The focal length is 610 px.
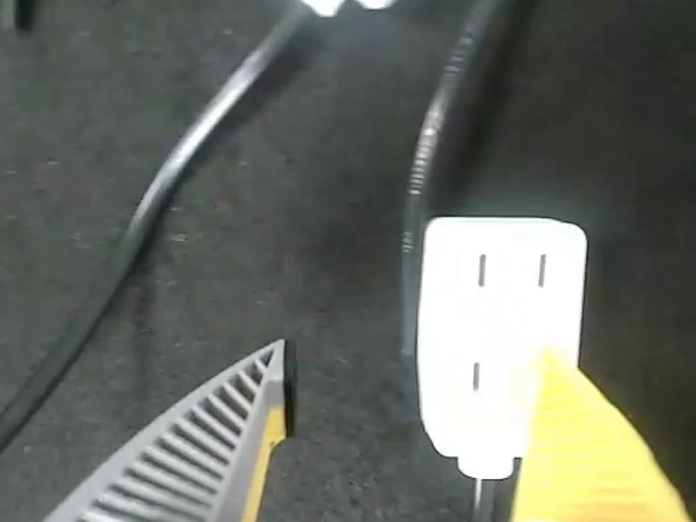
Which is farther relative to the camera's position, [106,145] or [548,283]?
[106,145]

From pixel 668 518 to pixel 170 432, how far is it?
0.074 meters

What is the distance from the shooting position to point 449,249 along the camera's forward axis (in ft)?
0.379

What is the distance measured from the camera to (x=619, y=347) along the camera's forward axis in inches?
5.41

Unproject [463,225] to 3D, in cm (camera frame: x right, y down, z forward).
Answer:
(2.2, -0.7, 11.6)

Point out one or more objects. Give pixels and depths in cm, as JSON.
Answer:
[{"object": "outlet block", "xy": [497, 301], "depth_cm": 11.6}]

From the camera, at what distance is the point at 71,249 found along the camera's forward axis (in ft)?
0.480

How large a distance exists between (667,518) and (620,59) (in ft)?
0.298

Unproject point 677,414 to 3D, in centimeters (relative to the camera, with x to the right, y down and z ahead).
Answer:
(7.3, 3.4, 13.8)

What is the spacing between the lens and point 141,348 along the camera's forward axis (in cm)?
14.8

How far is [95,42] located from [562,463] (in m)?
0.130

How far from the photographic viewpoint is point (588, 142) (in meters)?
0.133

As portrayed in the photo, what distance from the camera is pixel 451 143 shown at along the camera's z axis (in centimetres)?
13.5

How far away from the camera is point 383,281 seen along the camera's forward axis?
0.140m

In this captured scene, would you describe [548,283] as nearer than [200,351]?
Yes

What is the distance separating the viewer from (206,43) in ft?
0.451

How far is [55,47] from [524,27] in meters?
0.106
